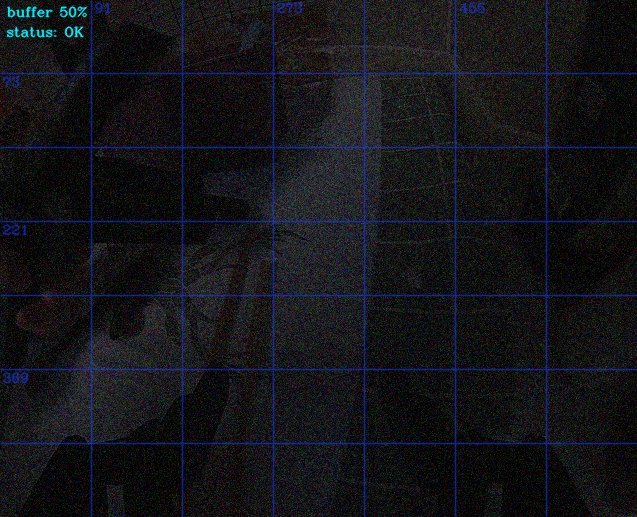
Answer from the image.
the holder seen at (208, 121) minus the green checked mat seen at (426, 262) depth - 1.6in
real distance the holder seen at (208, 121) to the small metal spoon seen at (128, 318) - 6.5in
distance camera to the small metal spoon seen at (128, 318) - 7.1in
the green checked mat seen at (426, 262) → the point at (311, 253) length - 2.9in
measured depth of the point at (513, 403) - 4.3in
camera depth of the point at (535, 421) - 4.6in
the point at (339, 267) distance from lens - 7.3in
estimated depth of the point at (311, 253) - 7.6in
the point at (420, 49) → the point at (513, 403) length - 15.1in
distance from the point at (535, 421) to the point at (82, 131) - 10.2in
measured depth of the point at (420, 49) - 11.6in
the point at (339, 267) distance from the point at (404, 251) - 1.7in
